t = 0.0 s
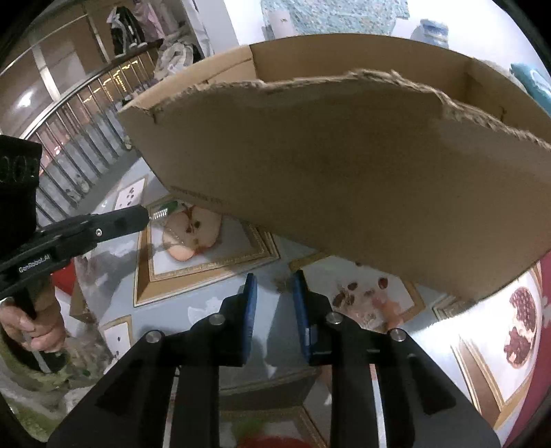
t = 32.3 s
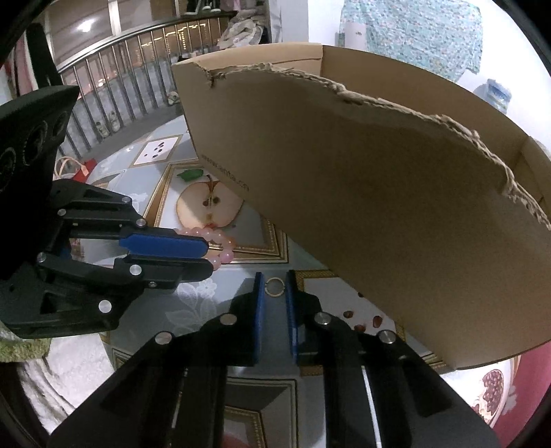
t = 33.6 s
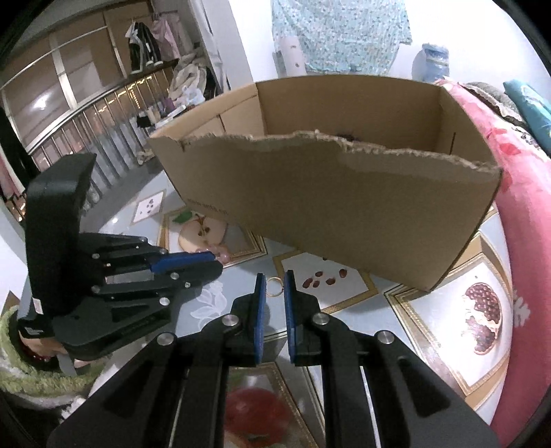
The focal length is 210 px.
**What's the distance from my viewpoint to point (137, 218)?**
Maybe 304 mm.

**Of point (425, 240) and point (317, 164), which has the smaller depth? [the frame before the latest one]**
Point (425, 240) is the nearer one.

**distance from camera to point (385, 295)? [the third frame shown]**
Roughly 141 mm.

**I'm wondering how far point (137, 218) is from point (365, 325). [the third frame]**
They're about 353 mm apart.

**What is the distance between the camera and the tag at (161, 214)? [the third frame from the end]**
The tag at (161, 214) sits about 211 mm away.

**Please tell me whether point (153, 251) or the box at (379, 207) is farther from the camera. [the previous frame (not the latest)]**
Point (153, 251) is deeper.

